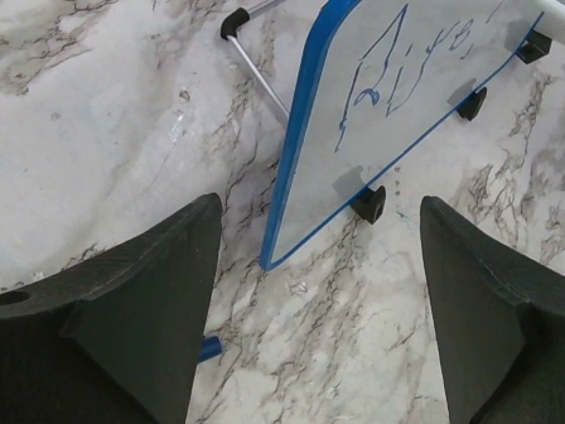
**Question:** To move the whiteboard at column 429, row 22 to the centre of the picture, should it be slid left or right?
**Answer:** Left.

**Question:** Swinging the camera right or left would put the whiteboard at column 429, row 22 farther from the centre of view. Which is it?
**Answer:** Left.

